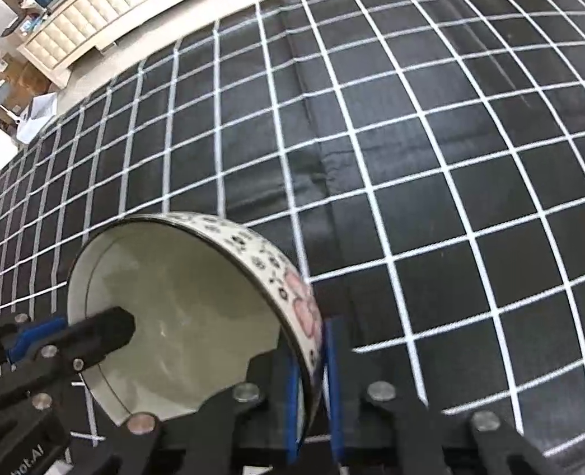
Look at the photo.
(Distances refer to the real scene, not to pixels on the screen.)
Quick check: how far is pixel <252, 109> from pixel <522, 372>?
27.5cm.
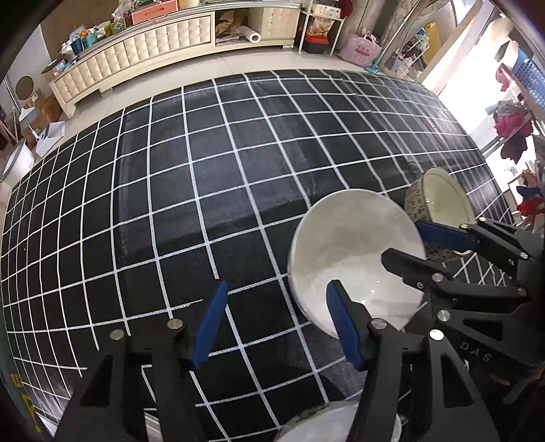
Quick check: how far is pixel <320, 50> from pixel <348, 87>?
141.8cm.
